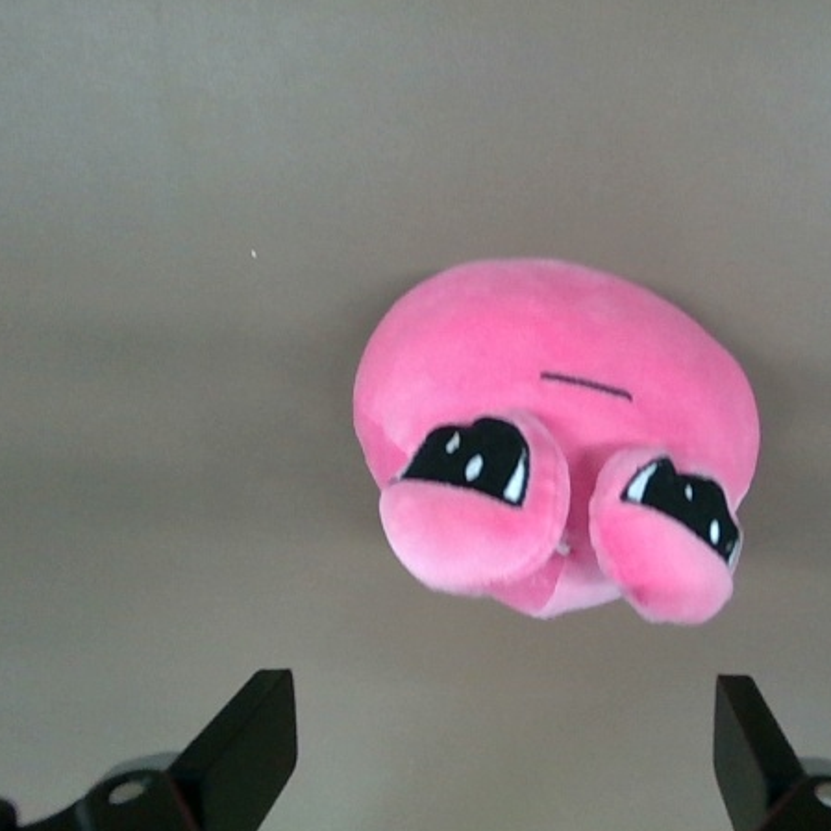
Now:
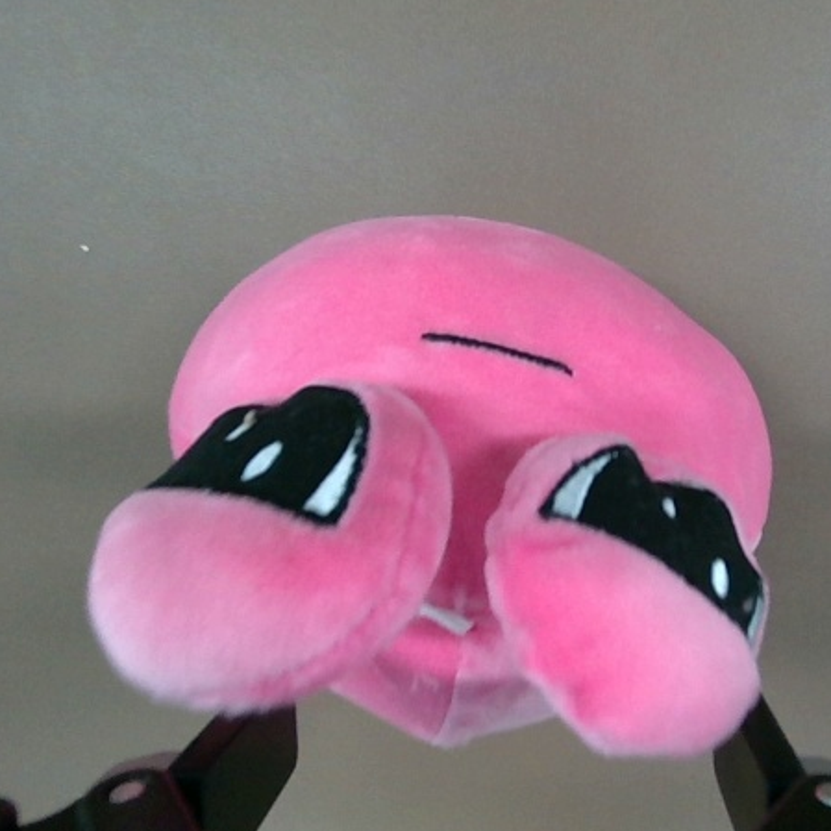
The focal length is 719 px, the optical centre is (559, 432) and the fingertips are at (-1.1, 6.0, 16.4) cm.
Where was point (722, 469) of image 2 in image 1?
[723, 451]
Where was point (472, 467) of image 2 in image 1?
[577, 462]
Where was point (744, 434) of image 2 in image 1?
[740, 424]
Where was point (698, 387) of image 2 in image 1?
[710, 399]
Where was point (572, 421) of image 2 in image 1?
[633, 431]
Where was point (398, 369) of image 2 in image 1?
[529, 399]
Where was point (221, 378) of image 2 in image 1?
[407, 391]
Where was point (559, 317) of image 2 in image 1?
[624, 360]
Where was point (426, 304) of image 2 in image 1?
[542, 353]
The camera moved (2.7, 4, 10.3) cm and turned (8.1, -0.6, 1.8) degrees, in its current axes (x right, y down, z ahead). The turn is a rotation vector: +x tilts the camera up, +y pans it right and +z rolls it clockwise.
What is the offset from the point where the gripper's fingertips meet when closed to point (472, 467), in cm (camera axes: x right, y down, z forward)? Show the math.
In image 1: (577, 462)
Lens distortion: small
Without the rotation = (577, 462) rotated by (-8.1, 0.6, -1.8) degrees = (587, 564)
Parallax in x = 587 - 472 = 115 px
Pixels from centre = 587 - 559 = 28 px
Depth = (focal length · move right - pixels from centre · move ahead) / parallax = (719 · 2.7 - 28 · 10.3) / 115 = (1941.3 - 288.4) / 115 = 1652.9 / 115 = 14.4 cm
Right of the camera = (x - centre x) · depth / focal length = (472 - 559) · 14.4 / 719 = -1.7 cm
Down from the camera = (y - centre y) · depth / focal length = (467 - 432) · 14.4 / 719 = 0.7 cm
From the fingertips = (right, down, depth) - fingertips = (-1.7, 0.7, 14.4) - (-1.1, 6.0, 16.4) = (-0.6, -5.3, -2.0) cm
Would closing now pinch that exact spot? no
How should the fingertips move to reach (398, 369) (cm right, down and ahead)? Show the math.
In image 1: (529, 399)
Lens distortion: small
Without the rotation = (529, 399) rotated by (-8.1, 0.6, -1.8) degrees = (537, 502)
Parallax in x = 537 - 398 = 139 px
Pixels from centre = 537 - 559 = -22 px
Depth = (focal length · move right - pixels from centre · move ahead) / parallax = (719 · 2.7 - (-22) · 10.3) / 139 = (1941.3 - (-226.6)) / 139 = 2167.9 / 139 = 15.6 cm
Right of the camera = (x - centre x) · depth / focal length = (398 - 559) · 15.6 / 719 = -3.5 cm
Down from the camera = (y - centre y) · depth / focal length = (369 - 432) · 15.6 / 719 = -1.4 cm
From the fingertips = (right, down, depth) - fingertips = (-3.5, -1.4, 15.6) - (-1.1, 6.0, 16.4) = (-2.4, -7.4, -0.8) cm
Would closing now pinch that exact spot? no
